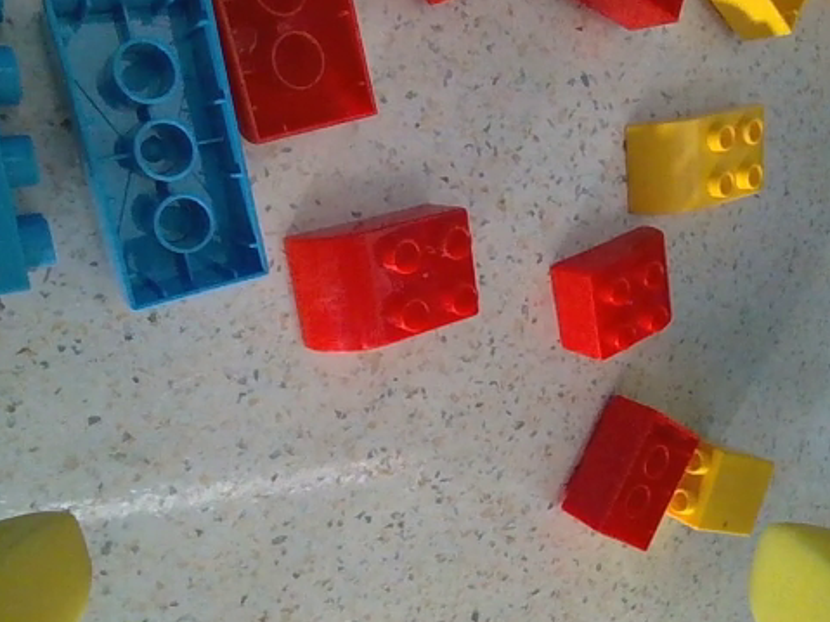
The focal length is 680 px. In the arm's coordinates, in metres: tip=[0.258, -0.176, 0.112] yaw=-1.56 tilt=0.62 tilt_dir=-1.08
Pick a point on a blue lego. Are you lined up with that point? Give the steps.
Blue lego: pixel (136, 49)
Where the gripper would land, going straight down: (211, 372)
Offset right in the picture ≈ -0.016 m
Offset up in the picture ≈ 0.077 m
Picture right, in the arm's axes = (cos(yaw), sin(yaw)) = (cos(-1.56), sin(-1.56)) = (0.011, -1.000)
Picture up, in the arm's axes = (-sin(yaw), cos(yaw)) = (1.000, 0.011)
Move = offset right * picture right + offset up * picture up = -0.016 * (0.011, -1.000) + 0.077 * (1.000, 0.011) = (0.077, 0.017) m
Target = tip + move = (0.258, -0.176) + (0.077, 0.017) = (0.335, -0.159) m
Length of the move = sqrt(0.077^2 + 0.017^2) = 0.079 m
Lined up (within 0.02 m)? 0.079 >= 0.02, so no
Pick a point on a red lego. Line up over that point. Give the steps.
Red lego: pixel (378, 281)
Where the gripper would land, going straight down: (211, 372)
Offset right in the picture ≈ 0.039 m
Offset up in the picture ≈ 0.024 m
Picture right, in the arm's axes = (cos(yaw), sin(yaw)) = (cos(-1.56), sin(-1.56)) = (0.011, -1.000)
Picture up, in the arm's axes = (-sin(yaw), cos(yaw)) = (1.000, 0.011)
Move = offset right * picture right + offset up * picture up = 0.039 * (0.011, -1.000) + 0.024 * (1.000, 0.011) = (0.024, -0.039) m
Target = tip + move = (0.258, -0.176) + (0.024, -0.039) = (0.282, -0.215) m
Length of the move = sqrt(0.024^2 + (-0.039)^2) = 0.046 m
Lined up before the move (within 0.02 m)? 0.046 >= 0.02, so no
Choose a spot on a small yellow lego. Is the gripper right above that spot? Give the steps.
Small yellow lego: pixel (697, 161)
Where the gripper would land, going straight down: (211, 372)
Offset right in the picture ≈ 0.163 m
Offset up in the picture ≈ 0.055 m
Picture right, in the arm's axes = (cos(yaw), sin(yaw)) = (cos(-1.56), sin(-1.56)) = (0.011, -1.000)
Picture up, in the arm's axes = (-sin(yaw), cos(yaw)) = (1.000, 0.011)
Move = offset right * picture right + offset up * picture up = 0.163 * (0.011, -1.000) + 0.055 * (1.000, 0.011) = (0.057, -0.162) m
Target = tip + move = (0.258, -0.176) + (0.057, -0.162) = (0.315, -0.338) m
Length of the move = sqrt(0.057^2 + (-0.162)^2) = 0.172 m
Lined up (within 0.02 m)? 0.172 >= 0.02, so no
